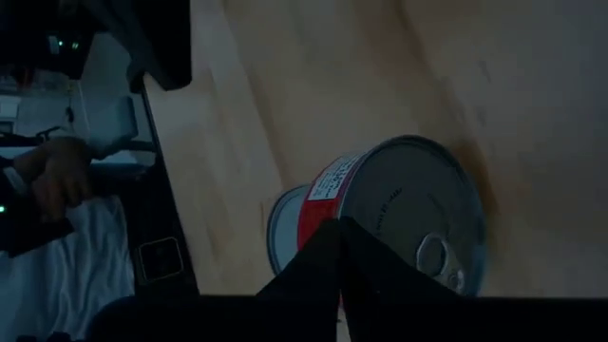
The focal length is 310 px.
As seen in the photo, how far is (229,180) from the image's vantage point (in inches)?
12.01

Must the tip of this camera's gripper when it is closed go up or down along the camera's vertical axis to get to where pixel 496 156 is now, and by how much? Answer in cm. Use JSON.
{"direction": "up", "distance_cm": 2.6}

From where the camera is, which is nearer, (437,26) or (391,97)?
(437,26)

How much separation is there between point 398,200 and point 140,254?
325 millimetres

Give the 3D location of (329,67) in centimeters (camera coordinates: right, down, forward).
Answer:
(1.5, -7.1, 21.0)

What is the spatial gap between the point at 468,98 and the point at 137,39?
15.7cm

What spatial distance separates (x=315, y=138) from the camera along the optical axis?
22.4 centimetres

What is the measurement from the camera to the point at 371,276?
0.215ft

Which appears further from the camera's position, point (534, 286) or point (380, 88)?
point (380, 88)

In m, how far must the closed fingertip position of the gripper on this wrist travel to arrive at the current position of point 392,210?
0.026

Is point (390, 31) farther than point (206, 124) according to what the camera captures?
No

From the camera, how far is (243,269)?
303 mm

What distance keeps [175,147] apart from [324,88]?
9.49 inches

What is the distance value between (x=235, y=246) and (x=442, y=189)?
229 mm

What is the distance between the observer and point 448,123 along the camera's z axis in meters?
0.161

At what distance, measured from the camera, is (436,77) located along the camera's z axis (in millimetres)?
163

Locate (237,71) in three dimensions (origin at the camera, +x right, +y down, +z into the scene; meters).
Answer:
(-0.062, -0.091, 0.278)

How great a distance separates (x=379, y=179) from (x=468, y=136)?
6.8 cm

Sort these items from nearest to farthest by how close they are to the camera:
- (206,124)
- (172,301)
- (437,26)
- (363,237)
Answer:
1. (172,301)
2. (363,237)
3. (437,26)
4. (206,124)

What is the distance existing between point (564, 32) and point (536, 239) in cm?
9.0

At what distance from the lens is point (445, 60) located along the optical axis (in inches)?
6.28

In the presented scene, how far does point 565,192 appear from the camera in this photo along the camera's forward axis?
0.132 metres

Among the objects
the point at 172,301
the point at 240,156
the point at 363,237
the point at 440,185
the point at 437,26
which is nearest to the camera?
the point at 172,301

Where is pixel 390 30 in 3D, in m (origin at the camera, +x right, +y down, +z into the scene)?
(0.049, -0.082, 0.177)

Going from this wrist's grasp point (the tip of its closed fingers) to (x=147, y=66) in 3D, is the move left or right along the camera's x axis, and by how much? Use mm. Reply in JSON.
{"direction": "left", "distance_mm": 81}

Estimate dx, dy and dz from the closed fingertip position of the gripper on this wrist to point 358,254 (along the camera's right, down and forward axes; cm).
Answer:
(0.2, 0.1, -3.4)

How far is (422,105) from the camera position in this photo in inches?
6.69
